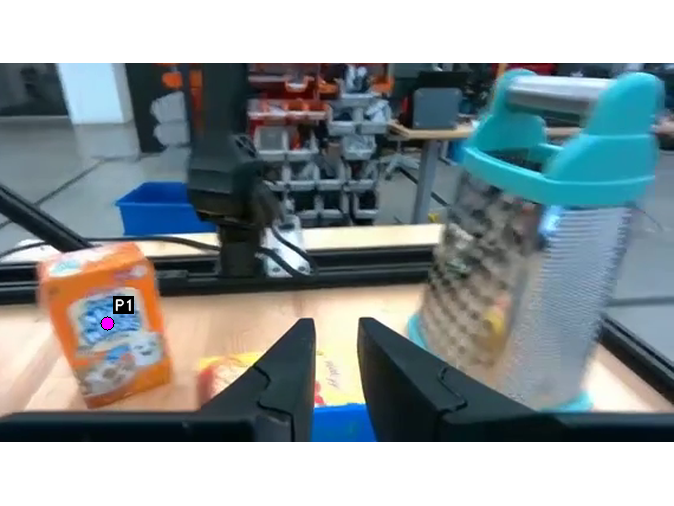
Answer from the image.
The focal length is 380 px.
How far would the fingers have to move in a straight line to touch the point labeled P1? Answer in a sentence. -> The separation between the fingertips and the point labeled P1 measures 24.1 cm.
